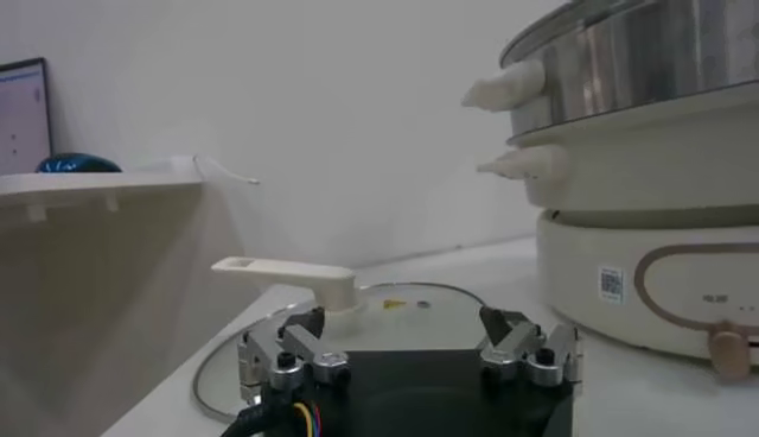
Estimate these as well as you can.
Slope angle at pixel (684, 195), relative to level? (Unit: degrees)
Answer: 87
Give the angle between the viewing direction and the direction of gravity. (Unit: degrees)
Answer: 84
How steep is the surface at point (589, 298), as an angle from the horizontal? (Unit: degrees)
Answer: 89
